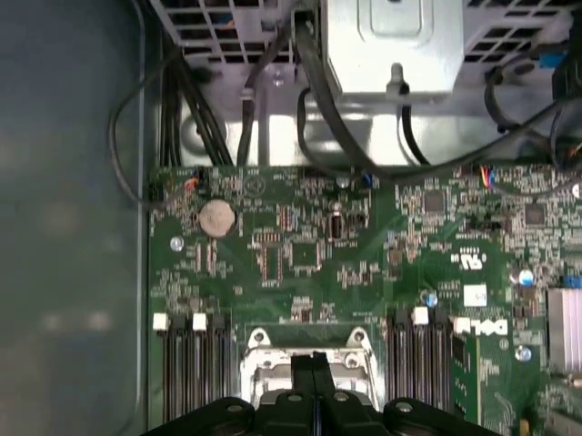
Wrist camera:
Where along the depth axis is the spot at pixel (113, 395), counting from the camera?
167 mm
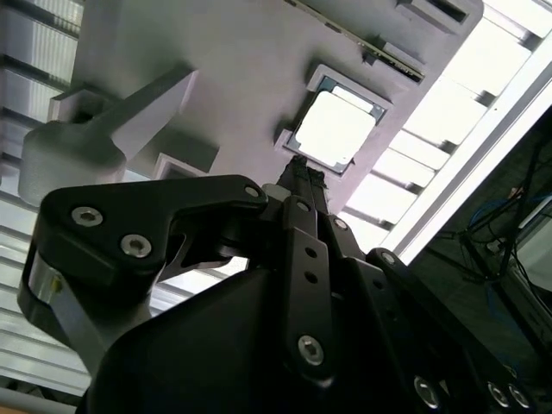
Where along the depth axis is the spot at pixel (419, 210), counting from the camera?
284 mm
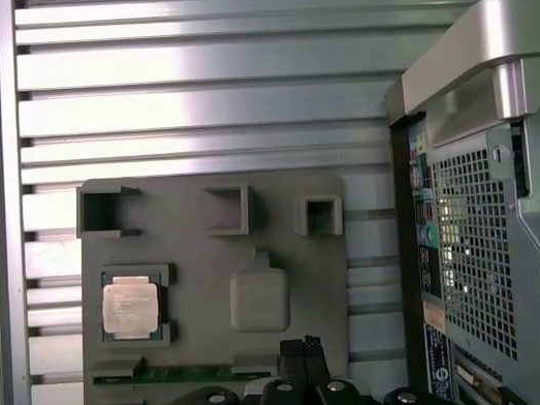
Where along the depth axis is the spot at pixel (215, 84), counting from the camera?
350 mm
